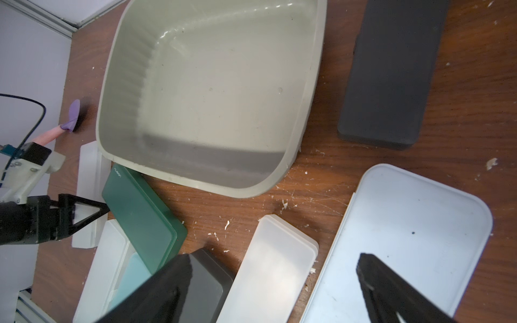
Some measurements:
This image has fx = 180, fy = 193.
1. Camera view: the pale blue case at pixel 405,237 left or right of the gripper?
Right
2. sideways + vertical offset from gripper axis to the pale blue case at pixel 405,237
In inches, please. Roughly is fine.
Right by 4 inches, down by 1 inch
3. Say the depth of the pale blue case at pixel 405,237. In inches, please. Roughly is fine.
6 inches
